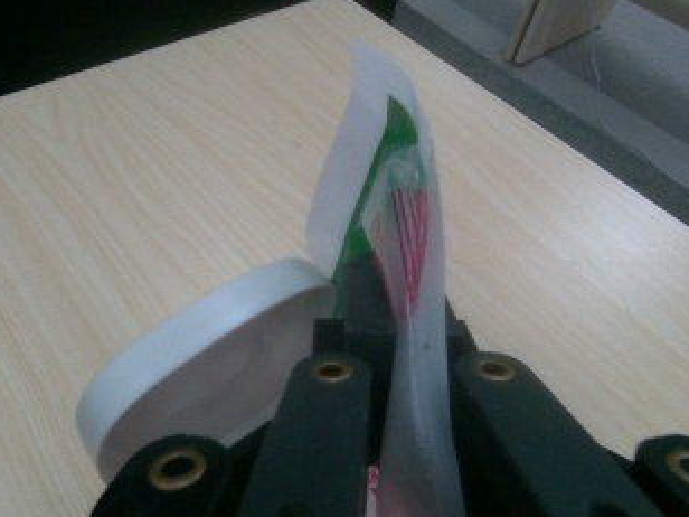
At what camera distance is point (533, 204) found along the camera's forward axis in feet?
1.303

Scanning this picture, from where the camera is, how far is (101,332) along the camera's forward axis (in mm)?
292

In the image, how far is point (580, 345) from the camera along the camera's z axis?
32.3 centimetres

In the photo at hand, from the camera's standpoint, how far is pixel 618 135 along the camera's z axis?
155.5 centimetres

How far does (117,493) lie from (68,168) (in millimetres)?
376

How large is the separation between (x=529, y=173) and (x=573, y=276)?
0.107 meters

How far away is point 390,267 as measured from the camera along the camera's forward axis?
0.304 feet

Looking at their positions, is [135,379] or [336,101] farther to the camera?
[336,101]

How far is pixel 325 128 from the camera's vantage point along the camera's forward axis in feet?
1.394

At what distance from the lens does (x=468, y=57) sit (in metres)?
1.725

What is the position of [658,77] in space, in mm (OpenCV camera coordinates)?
(1149, -663, 1781)

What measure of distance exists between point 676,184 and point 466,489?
66.99 inches

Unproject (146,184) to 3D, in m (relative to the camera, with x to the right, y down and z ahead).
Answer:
(-0.149, -0.056, 0.364)

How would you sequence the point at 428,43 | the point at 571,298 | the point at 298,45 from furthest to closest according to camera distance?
the point at 428,43 > the point at 298,45 > the point at 571,298

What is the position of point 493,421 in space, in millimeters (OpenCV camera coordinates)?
(19, 20, 61)

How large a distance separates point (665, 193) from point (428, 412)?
64.72 inches

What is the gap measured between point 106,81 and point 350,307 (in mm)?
435

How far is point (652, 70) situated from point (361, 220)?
7.047ft

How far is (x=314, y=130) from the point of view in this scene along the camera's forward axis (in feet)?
1.384

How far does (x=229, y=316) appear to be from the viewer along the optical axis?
4.23 inches

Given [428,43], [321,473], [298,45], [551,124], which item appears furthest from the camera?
[428,43]

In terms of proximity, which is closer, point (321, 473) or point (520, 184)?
point (321, 473)

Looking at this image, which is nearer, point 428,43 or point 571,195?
point 571,195
